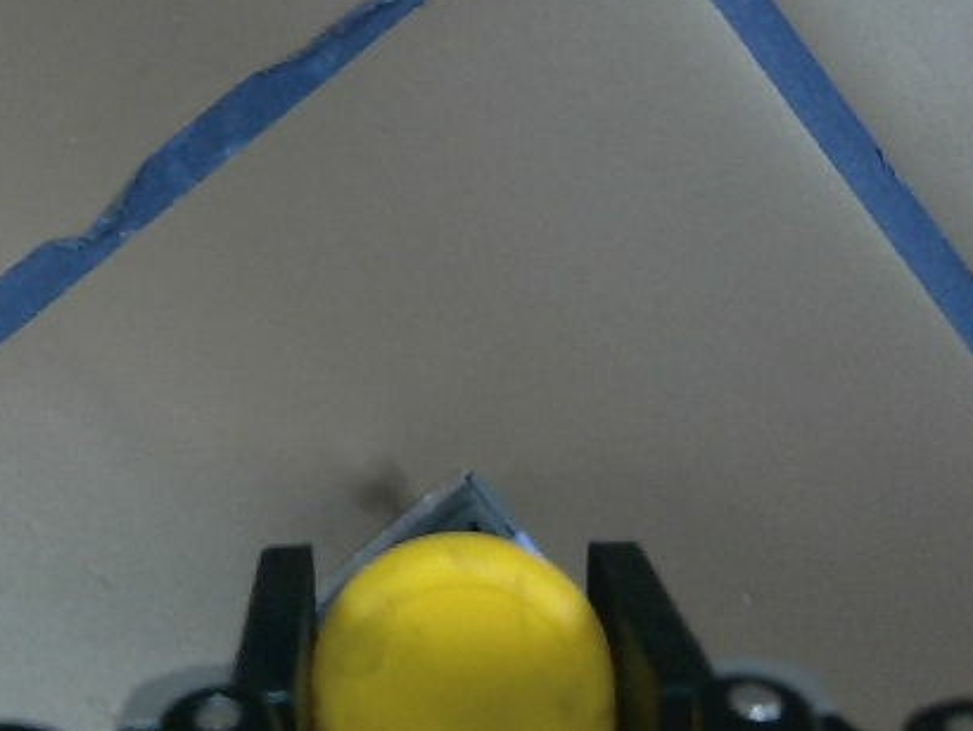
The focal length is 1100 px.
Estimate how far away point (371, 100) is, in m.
0.213
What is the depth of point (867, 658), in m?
0.230
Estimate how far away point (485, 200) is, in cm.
21.7
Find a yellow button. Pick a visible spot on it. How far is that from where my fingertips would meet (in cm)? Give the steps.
Where the fingertips would meet: at (449, 611), depth ≈ 16.0 cm
Yellow button: at (459, 689), depth ≈ 13.3 cm
Forward = object depth − fingertip depth = 13.3 − 16.0 = -2.7 cm
Right of the fingertips ≈ -0.1 cm
Down from the fingertips ≈ 0.0 cm
Total distance = √(forward² + right² + down²) = √((-2.7)² + (-0.1)² + 0.0²) = 2.7 cm
